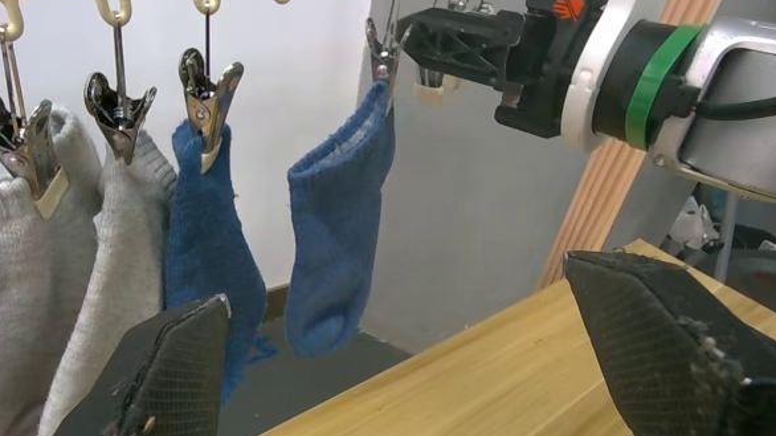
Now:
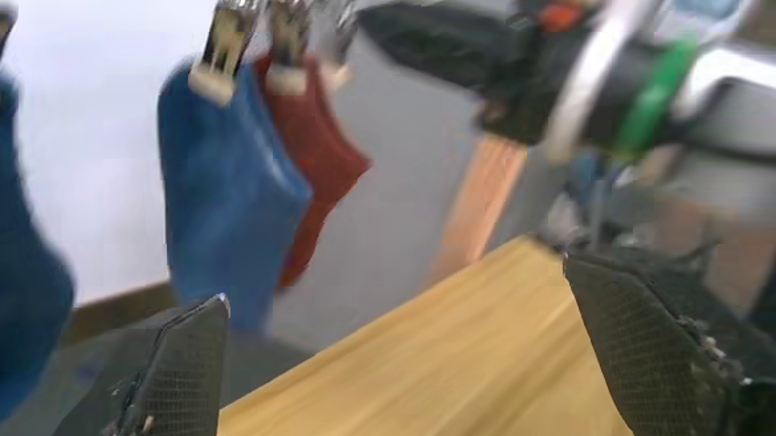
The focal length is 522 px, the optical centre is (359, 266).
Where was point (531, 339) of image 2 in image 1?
hidden
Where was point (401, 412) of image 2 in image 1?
[493, 419]
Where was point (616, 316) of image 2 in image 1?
on the gripper
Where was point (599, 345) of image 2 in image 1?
on the gripper
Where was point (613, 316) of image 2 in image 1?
on the gripper
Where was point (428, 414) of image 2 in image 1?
[520, 422]
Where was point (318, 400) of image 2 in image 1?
[413, 402]
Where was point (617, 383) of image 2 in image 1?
on the gripper
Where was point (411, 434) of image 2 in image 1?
out of view
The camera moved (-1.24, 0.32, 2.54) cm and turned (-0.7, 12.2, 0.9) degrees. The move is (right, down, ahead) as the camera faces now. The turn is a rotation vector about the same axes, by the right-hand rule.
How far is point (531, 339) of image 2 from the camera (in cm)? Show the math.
In image 1: hidden, so can't triangulate
Depth: about 46.0 cm
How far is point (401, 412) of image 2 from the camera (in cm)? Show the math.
In image 1: (493, 419)
Lens distortion: small
Corrected for the turn = (493, 419) rotated by (0.7, -12.2, -0.9) degrees = (381, 406)
Disparity in x = 381 - 401 = -20 px
Pixels from centre = 381 - 359 = 22 px
Depth = (focal length * move right - pixels from centre * move ahead) / disparity = (522 * (-1.24) - 22 * 2.54) / (-20) = (-647.28 - 55.88) / (-20) = -703.16 / (-20) = 35.2 cm
